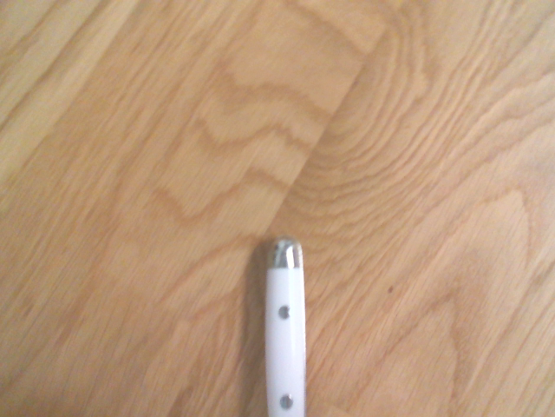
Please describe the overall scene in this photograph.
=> The photograph shows a light brown wooden surface with a pronounced grain pattern and visible seams between the boards. A white handle with two metal rivets and a silver end cap extends into view from the bottom edge. The image is slightly blurry, and the rest of the surface appears clear.
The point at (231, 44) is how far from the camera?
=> Around 22.2 centimeters.
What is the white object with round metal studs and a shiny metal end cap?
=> A utensil handle, by its appearance
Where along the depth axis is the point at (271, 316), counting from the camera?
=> Somewhere near 19.9 centimeters.
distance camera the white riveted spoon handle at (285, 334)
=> The white riveted spoon handle at (285, 334) sits about 19.7 centimeters away.
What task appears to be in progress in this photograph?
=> Unclear; possibly handling or approaching a utensil
